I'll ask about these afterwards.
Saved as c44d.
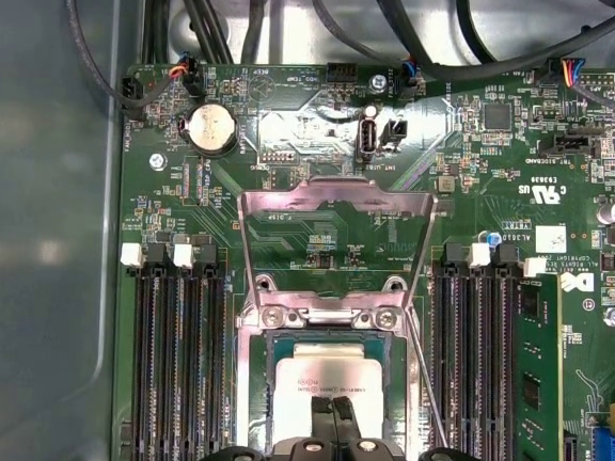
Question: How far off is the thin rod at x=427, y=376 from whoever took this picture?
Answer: 0.173 m

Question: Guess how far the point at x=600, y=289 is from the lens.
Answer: 0.177 m

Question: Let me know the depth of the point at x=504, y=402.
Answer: 0.171 m

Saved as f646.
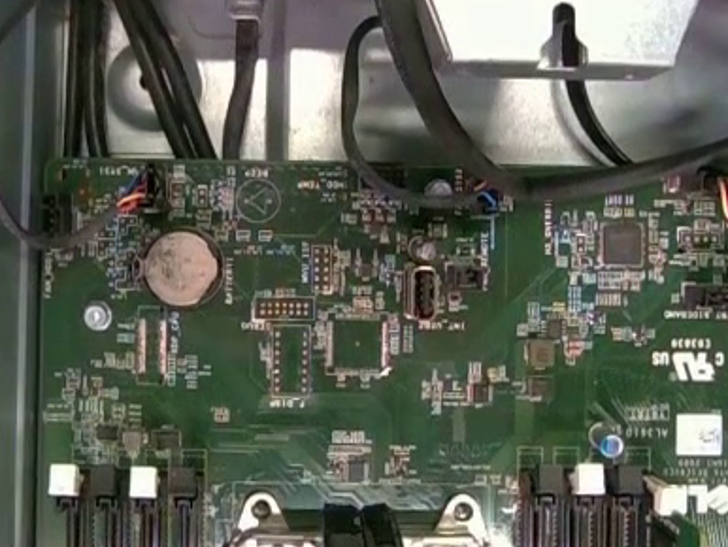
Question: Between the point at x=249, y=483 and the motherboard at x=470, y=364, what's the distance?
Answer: 0.070 m

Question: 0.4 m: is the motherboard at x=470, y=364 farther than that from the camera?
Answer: no

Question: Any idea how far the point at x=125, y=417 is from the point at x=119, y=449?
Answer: 0.009 m

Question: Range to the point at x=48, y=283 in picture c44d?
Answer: 0.139 m

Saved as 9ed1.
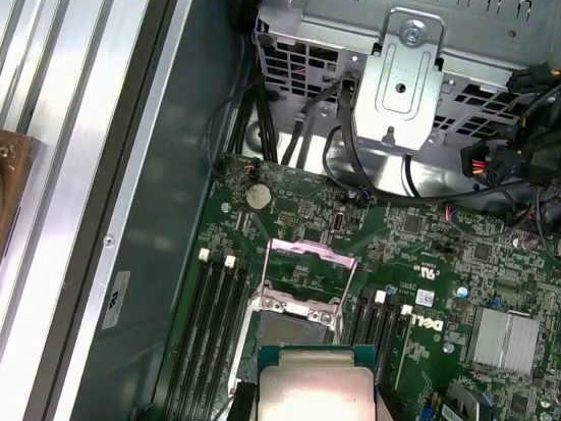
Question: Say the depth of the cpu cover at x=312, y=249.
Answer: 0.267 m

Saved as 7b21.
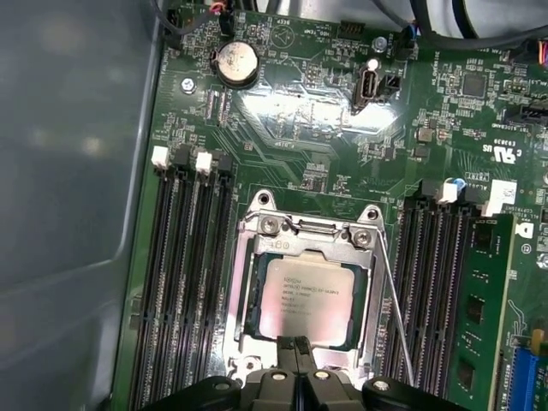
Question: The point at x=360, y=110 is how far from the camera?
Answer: 0.174 m

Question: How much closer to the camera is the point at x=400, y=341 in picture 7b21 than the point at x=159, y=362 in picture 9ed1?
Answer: 0.139 m

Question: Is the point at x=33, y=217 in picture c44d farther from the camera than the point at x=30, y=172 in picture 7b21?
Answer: yes

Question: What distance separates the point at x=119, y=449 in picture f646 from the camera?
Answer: 0.206 m

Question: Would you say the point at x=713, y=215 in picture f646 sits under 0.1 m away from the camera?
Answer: no

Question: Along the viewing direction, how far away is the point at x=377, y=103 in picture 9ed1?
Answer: 0.246 m

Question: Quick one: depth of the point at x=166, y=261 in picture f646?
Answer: 0.199 m

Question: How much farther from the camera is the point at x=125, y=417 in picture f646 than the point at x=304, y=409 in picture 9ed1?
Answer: 0.063 m

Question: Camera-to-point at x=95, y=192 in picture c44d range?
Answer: 0.169 m

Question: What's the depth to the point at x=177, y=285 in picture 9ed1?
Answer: 0.309 m

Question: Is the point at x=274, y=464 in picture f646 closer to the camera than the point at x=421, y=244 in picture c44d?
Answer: no

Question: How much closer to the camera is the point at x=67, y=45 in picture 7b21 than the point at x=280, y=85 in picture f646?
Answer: 0.112 m

